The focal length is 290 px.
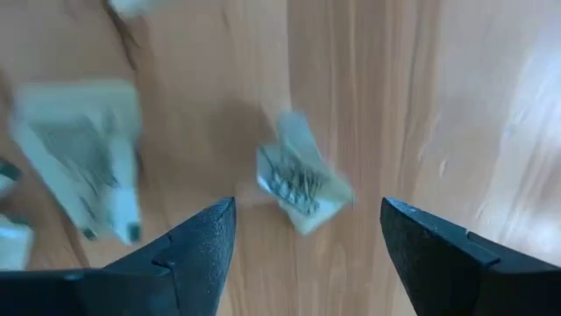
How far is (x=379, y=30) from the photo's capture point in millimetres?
96

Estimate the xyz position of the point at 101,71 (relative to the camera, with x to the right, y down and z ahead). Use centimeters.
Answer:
(-6.0, -2.9, 9.2)

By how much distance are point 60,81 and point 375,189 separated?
0.120 metres

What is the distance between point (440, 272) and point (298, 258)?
67mm

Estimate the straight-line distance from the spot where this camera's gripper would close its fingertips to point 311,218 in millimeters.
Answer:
4

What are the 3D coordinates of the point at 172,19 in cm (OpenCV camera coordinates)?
(-3.5, -4.4, 8.9)

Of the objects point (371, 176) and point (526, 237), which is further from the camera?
point (526, 237)

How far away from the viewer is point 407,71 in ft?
0.336

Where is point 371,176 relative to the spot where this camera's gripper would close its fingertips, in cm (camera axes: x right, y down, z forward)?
(2.5, -1.1, 0.8)

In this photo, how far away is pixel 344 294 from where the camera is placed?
0.458 ft

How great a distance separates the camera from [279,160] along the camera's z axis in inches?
3.85

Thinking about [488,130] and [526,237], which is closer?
[488,130]

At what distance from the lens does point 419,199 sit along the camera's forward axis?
0.405ft

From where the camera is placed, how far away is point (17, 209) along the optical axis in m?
0.106

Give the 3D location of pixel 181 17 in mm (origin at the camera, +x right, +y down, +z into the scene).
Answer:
(-32, -44, 89)

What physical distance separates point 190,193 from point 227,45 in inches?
2.23

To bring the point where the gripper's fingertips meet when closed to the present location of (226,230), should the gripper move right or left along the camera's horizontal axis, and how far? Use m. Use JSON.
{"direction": "left", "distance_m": 0.029}

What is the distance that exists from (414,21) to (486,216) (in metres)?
0.094

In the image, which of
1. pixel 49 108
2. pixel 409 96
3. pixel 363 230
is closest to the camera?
pixel 49 108

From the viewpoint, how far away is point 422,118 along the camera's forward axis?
11.0 cm

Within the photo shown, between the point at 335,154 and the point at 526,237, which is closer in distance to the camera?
the point at 335,154

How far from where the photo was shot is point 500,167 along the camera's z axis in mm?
121

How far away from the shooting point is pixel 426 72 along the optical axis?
103mm

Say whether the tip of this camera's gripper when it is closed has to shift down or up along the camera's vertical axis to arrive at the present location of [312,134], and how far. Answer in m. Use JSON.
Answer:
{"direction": "up", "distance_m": 0.028}

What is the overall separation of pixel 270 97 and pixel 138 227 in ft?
0.221

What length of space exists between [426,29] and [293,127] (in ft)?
0.187

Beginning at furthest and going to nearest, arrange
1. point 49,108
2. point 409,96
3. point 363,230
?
point 363,230, point 409,96, point 49,108
